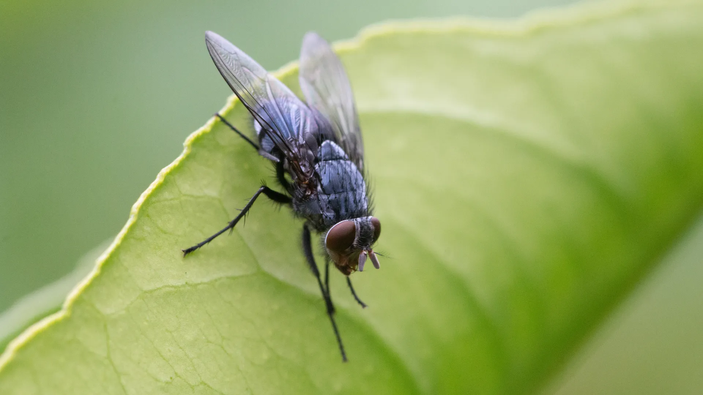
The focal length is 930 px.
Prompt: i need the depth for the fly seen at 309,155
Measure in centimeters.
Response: Somewhere near 4.6 cm.

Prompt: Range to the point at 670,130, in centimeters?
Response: I'd say 4.2 cm.

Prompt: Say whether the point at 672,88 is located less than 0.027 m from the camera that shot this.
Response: No

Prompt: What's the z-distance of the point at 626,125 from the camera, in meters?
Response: 0.043 m, roughly.

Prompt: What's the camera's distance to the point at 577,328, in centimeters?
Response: Close to 4.2 cm.

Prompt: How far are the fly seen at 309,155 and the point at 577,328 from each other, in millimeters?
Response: roughly 15 mm

